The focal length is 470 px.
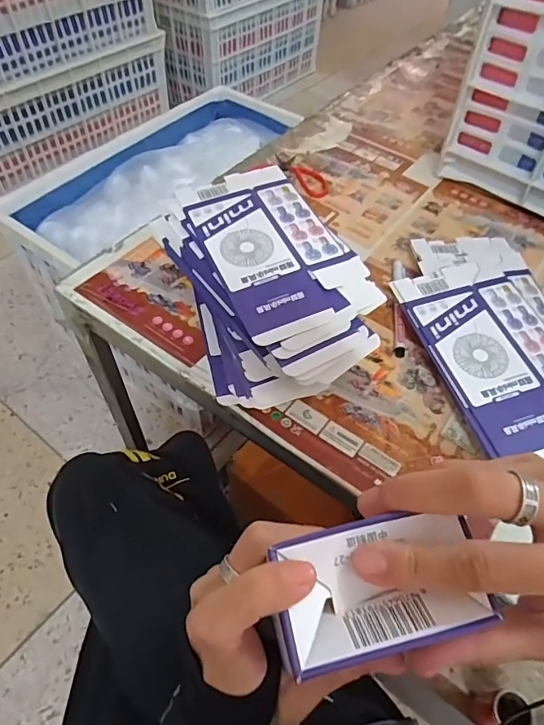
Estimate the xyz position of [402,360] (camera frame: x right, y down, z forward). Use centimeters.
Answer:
(13.4, -0.2, 48.8)

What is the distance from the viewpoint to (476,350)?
459 mm

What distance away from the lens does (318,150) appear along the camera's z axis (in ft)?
2.36

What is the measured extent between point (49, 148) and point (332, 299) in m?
1.60

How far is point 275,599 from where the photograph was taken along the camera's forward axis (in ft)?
0.55

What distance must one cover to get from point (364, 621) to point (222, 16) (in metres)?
2.30

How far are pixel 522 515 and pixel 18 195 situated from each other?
1220 mm

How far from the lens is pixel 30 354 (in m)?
1.34

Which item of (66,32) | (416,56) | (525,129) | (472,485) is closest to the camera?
(472,485)

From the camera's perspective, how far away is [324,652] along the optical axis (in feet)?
0.56

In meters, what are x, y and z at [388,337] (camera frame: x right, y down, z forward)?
(0.124, -0.026, 0.506)

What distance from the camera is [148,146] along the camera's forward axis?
132.2 centimetres

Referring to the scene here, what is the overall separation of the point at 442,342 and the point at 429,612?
1.070ft

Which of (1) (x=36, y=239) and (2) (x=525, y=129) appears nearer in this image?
(2) (x=525, y=129)

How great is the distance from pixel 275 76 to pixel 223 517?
2.40m

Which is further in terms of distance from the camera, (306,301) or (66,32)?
(66,32)

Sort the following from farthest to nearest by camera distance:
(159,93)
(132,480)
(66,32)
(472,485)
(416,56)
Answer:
(159,93) → (66,32) → (416,56) → (132,480) → (472,485)

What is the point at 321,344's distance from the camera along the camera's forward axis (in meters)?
0.40

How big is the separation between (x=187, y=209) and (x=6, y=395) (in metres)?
1.02

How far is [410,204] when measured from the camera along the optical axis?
657 millimetres

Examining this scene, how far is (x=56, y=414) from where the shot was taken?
1230mm

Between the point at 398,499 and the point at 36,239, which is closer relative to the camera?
the point at 398,499

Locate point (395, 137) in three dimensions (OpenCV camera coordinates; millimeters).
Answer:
(197, -360, 759)
